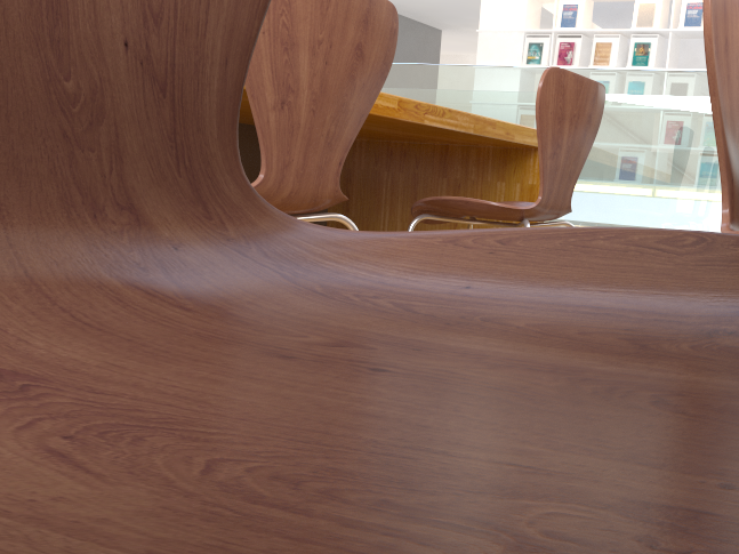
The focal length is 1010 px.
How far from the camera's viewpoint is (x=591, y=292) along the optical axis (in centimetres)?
36

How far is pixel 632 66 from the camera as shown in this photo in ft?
28.7

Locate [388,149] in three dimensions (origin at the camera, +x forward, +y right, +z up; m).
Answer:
(3.14, 0.06, 0.39)

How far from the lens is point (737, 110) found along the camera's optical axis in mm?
1251

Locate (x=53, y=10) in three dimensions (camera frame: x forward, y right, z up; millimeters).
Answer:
(299, -89, 75)

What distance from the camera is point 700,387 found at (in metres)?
0.24

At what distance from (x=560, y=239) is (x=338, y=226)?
2.86 meters

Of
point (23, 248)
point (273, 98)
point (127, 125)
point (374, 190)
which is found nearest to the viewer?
point (23, 248)

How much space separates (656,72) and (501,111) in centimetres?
47

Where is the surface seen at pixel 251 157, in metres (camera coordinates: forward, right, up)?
(2.93, -0.33, 0.34)

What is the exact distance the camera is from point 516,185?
291 cm

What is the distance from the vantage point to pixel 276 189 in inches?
56.5

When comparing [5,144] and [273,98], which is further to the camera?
[273,98]

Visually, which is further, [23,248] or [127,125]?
[127,125]

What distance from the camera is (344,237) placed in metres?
0.39

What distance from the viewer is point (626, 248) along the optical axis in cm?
38

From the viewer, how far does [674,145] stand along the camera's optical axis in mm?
2817

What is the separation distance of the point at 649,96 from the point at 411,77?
29.6 inches

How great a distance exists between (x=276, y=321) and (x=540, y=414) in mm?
114

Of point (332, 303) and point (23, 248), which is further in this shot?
point (332, 303)

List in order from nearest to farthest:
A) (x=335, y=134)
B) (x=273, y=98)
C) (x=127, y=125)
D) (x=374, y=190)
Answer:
(x=127, y=125), (x=273, y=98), (x=335, y=134), (x=374, y=190)

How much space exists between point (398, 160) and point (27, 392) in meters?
2.96

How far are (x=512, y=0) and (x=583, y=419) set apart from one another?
31.5 ft
